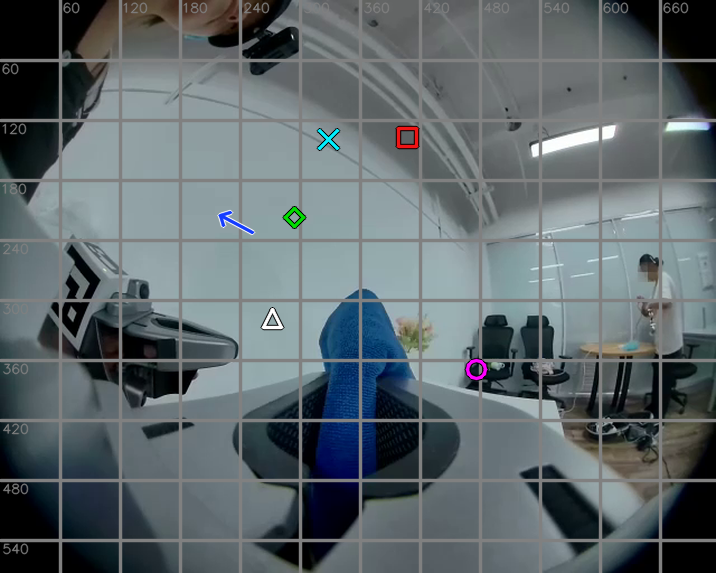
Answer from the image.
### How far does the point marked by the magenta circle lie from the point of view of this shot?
178.3 centimetres

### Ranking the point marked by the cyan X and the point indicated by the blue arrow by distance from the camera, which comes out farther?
The point marked by the cyan X

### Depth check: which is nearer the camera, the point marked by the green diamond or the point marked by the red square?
The point marked by the green diamond

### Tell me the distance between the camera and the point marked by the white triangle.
65.8 centimetres

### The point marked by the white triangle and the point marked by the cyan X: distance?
117.6 centimetres

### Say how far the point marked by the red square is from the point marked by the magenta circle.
315.9 centimetres

